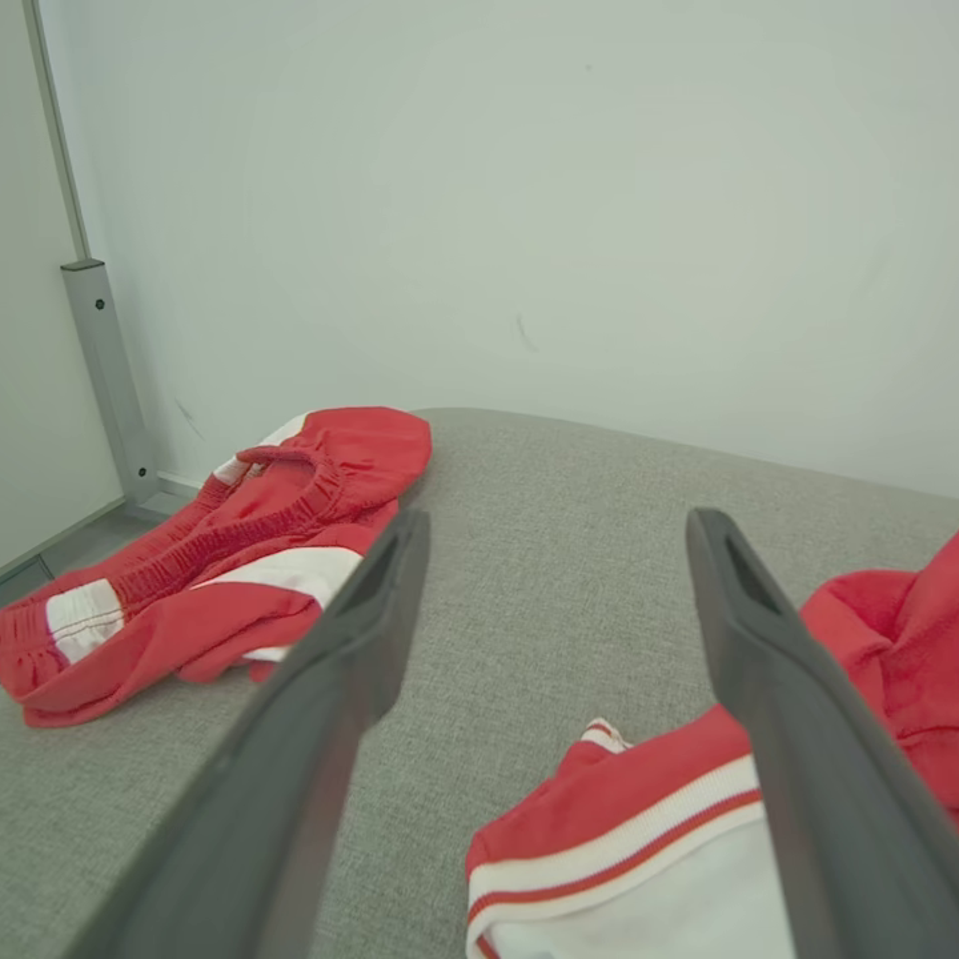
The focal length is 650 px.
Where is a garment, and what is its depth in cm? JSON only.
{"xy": [204, 601], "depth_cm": 24.3}
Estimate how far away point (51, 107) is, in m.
0.622
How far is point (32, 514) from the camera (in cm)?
69.3
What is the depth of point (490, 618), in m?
0.282
